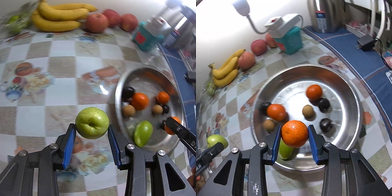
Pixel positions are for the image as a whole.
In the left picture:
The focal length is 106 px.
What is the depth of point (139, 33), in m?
0.278
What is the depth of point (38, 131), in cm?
17.8
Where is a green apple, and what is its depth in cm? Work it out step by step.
Position in the image: (91, 125)
Opposite edges: (76, 116), (107, 129)
Size in the image = √((107 - 76)² + (129 - 116)²) = 34 px
True size ≈ 3.4 cm
Distance from the camera = focal length · true size / size in the image = 106 · 3.4 / 34 = 10.6 cm
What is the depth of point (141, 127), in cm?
19.1
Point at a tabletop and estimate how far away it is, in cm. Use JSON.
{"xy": [63, 67], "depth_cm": 23.0}
